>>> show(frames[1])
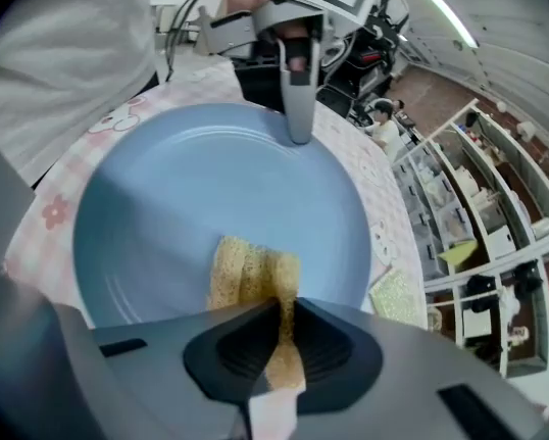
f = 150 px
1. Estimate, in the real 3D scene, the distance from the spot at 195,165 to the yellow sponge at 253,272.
4.5 in
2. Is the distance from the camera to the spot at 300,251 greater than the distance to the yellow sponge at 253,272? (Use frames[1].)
yep
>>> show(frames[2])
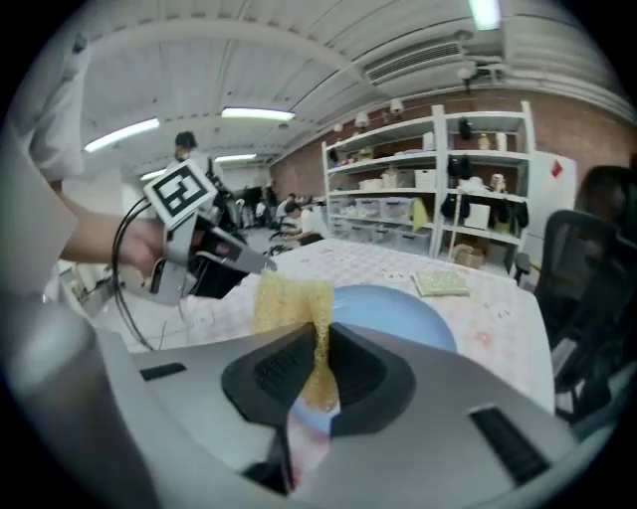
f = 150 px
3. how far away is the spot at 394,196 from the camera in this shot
80.6 in
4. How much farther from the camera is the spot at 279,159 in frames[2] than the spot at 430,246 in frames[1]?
145.1 in
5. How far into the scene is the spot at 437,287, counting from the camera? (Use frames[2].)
11.0 in
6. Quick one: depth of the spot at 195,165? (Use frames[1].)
5.4 in
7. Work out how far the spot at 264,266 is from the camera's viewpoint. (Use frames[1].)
4.6 in
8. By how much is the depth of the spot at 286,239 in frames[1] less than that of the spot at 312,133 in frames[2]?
124.1 in
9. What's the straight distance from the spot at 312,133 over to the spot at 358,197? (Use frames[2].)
95.7 in
